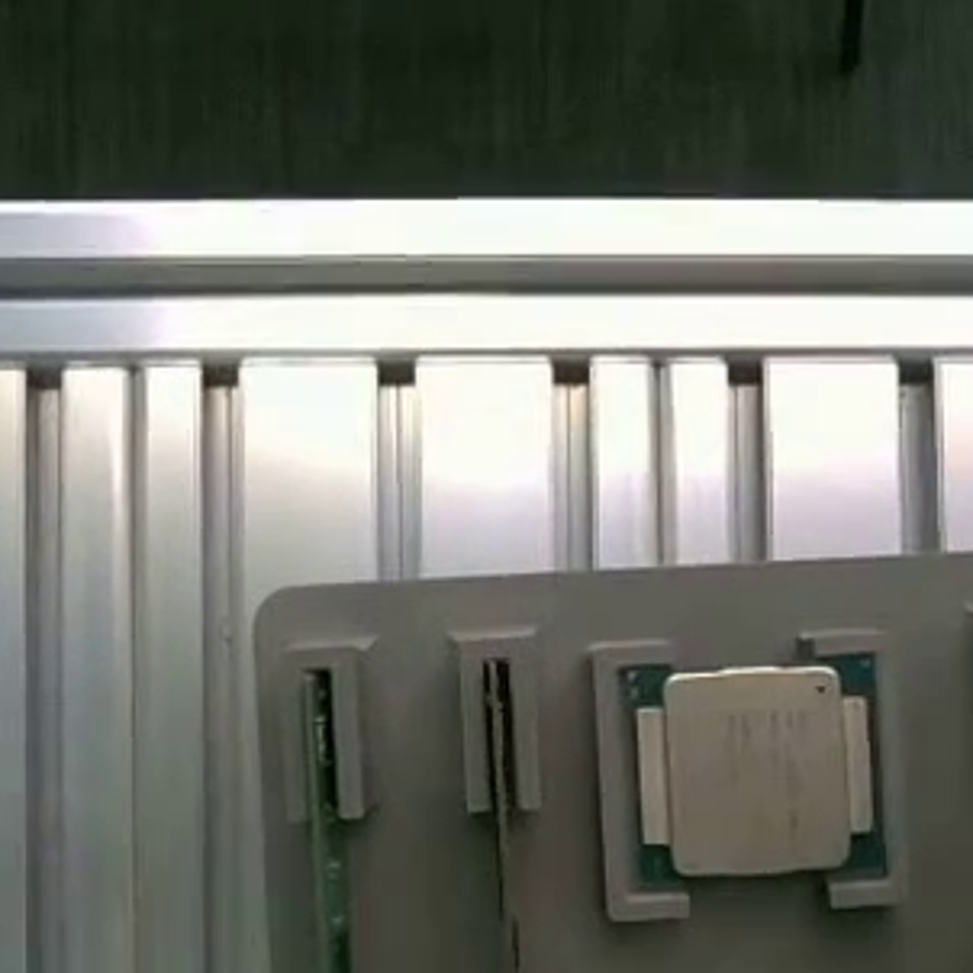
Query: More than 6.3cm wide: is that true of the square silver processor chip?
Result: No.
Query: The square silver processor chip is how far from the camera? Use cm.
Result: About 26.6cm.
